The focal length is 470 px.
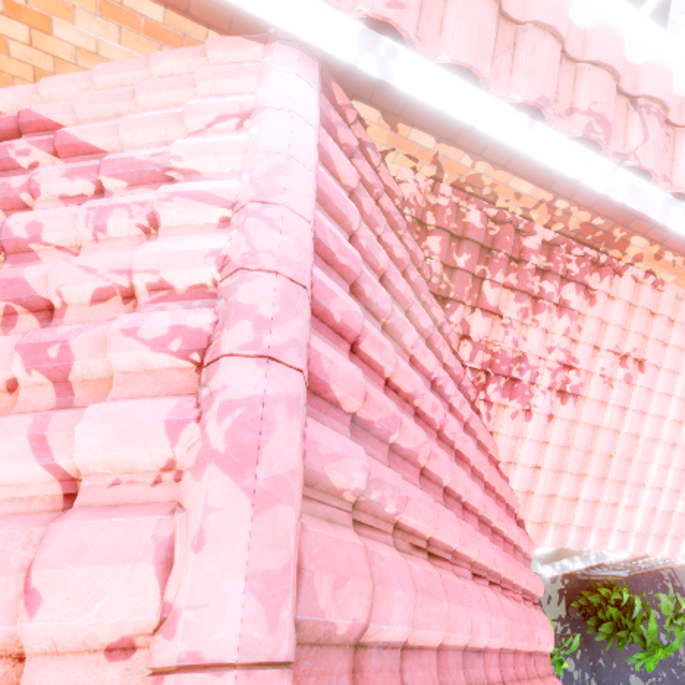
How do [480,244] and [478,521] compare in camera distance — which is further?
[480,244]

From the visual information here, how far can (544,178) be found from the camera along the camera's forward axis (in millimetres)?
4024

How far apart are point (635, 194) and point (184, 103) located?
3.14 metres

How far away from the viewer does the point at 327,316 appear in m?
2.14

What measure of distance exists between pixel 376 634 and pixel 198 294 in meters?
1.46

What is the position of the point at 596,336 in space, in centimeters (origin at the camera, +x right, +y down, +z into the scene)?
(269, -5, 475)

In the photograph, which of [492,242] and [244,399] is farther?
[492,242]

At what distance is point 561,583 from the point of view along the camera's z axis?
8140 millimetres

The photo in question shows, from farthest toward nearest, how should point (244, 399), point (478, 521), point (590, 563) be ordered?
1. point (590, 563)
2. point (478, 521)
3. point (244, 399)

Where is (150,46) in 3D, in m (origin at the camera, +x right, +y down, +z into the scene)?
(-1.23, -1.92, 3.36)

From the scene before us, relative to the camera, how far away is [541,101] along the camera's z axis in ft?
9.25

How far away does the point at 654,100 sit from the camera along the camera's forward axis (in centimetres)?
321

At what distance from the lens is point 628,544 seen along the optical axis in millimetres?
5278

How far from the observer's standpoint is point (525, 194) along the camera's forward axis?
13.6 ft

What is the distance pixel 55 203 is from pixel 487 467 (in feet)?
11.3

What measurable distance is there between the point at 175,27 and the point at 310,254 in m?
2.20

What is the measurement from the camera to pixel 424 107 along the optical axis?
11.8 ft

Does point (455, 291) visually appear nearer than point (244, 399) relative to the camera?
No

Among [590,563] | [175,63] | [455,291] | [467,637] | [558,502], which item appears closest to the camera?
[467,637]

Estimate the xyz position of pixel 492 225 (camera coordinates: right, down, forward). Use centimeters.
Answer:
(141, -108, 435)

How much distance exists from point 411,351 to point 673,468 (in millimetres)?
4587

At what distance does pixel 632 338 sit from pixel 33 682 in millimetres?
5525

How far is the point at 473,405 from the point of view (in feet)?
14.3
